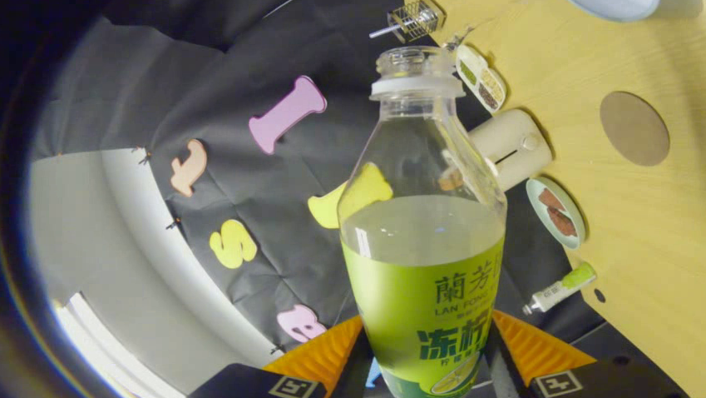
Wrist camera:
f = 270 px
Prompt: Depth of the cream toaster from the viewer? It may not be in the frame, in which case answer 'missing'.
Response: Around 47.0 cm.

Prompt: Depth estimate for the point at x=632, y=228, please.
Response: 26.0 cm from the camera.

